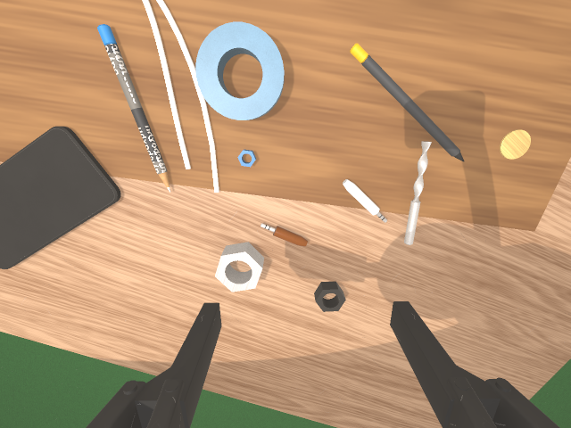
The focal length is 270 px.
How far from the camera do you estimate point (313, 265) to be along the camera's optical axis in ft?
0.866

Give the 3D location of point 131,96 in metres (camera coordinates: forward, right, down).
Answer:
(0.205, -0.117, -0.089)

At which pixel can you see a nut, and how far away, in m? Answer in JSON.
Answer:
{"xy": [235, 276], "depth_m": 0.257}

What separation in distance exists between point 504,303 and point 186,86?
365mm

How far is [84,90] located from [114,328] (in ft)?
0.770

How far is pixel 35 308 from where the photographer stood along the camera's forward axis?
0.281 metres

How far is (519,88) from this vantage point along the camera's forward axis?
8.29 inches

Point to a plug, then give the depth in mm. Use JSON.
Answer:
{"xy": [286, 235], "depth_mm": 243}

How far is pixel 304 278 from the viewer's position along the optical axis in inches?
10.59

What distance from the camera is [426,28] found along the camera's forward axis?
19.7 cm

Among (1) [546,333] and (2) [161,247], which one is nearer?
(2) [161,247]

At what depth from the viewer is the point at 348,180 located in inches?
9.03

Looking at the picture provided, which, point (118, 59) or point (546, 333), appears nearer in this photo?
point (118, 59)

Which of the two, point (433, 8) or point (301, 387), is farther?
point (301, 387)

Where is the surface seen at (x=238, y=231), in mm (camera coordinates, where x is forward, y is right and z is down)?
(252, -44, 16)

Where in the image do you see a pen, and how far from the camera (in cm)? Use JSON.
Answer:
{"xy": [405, 101], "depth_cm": 20.7}

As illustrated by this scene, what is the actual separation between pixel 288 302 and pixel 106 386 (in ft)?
4.518

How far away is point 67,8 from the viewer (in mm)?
193

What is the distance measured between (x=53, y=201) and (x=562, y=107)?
1.404 feet

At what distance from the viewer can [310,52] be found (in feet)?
0.664
